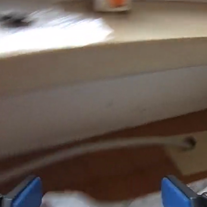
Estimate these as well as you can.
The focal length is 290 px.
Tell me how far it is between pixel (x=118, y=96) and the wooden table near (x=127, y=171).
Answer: Taking depth into account, pixel (x=118, y=96) and the wooden table near (x=127, y=171) are 7.4 centimeters apart.
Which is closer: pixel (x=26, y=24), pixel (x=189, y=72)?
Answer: Looking at pixel (x=26, y=24) and pixel (x=189, y=72), the camera sits closer to pixel (x=26, y=24).
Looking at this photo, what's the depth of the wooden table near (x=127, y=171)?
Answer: Along the camera's viewing axis, the wooden table near (x=127, y=171) is 26.1 centimeters out.
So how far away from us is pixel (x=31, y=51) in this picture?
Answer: The distance from the camera to pixel (x=31, y=51) is 18.4 centimeters.
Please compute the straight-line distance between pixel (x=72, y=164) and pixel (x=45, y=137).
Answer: Pixel (x=45, y=137) lies at a distance from pixel (x=72, y=164) of about 3.6 centimeters.
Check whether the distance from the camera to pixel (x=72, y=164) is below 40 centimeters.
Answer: Yes.
